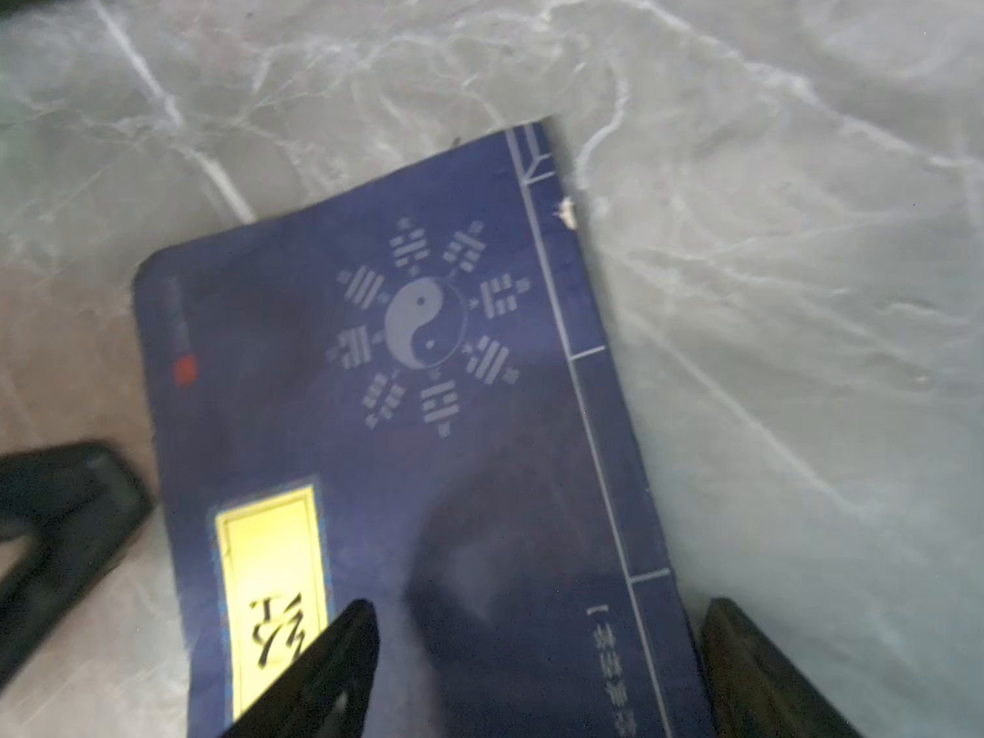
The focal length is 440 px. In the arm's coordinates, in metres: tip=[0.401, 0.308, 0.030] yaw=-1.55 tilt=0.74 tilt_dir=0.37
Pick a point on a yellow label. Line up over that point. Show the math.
Yellow label: pixel (270, 587)
Going straight down, the gripper lands at: (542, 612)
Error right in the picture ≈ -0.074 m
Error up in the picture ≈ 0.002 m
Picture right, in the arm's axes = (cos(yaw), sin(yaw)) = (cos(-1.55), sin(-1.55)) = (0.021, -1.000)
Picture up, in the arm's axes = (-sin(yaw), cos(yaw)) = (1.000, 0.021)
Move = error right × picture right + error up × picture up = -0.074 × (0.021, -1.000) + 0.002 × (1.000, 0.021) = (0.000, 0.074) m
Goal = tip + move = (0.401, 0.308) + (0.000, 0.074) = (0.401, 0.382) m
Length of the move = √(0.000² + 0.074²) = 0.074 m
Lined up before moving (within 0.02 m)? 0.074 ≥ 0.02, so no
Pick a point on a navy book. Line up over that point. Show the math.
Navy book: pixel (400, 411)
Going straight down, the gripper lands at: (542, 612)
Error right in the picture ≈ -0.038 m
Error up in the picture ≈ 0.045 m
Picture right, in the arm's axes = (cos(yaw), sin(yaw)) = (cos(-1.55), sin(-1.55)) = (0.021, -1.000)
Picture up, in the arm's axes = (-sin(yaw), cos(yaw)) = (1.000, 0.021)
Move = error right × picture right + error up × picture up = -0.038 × (0.021, -1.000) + 0.045 × (1.000, 0.021) = (0.044, 0.039) m
Goal = tip + move = (0.401, 0.308) + (0.044, 0.039) = (0.445, 0.347) m
Length of the move = √(0.044² + 0.039²) = 0.059 m
Lined up before moving (within 0.02 m)? 0.059 ≥ 0.02, so no
